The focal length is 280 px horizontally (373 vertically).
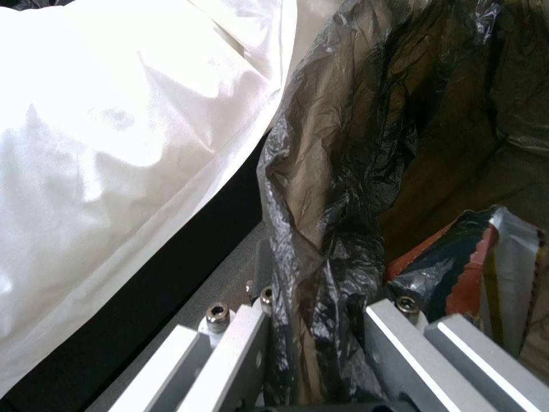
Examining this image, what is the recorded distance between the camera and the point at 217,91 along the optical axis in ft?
1.22

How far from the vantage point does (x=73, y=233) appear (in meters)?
0.30

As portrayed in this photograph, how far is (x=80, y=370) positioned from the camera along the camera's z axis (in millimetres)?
373

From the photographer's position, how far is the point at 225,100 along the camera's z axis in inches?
14.94

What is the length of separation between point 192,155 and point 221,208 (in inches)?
5.33

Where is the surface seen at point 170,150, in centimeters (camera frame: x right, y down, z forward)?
(-12.9, -5.5, 34.8)

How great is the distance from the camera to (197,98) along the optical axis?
358 mm

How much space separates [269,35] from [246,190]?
0.693 feet

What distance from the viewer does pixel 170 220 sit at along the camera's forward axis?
1.218 feet

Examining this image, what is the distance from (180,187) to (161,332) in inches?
8.16

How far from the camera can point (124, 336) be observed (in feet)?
1.33

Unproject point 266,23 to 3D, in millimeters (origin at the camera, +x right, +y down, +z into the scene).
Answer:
(-11, -202, 403)

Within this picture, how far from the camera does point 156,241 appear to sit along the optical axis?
1.207 feet

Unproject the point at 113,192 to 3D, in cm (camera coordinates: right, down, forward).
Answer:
(-18.0, -1.4, 31.2)

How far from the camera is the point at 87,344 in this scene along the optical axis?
1.205ft
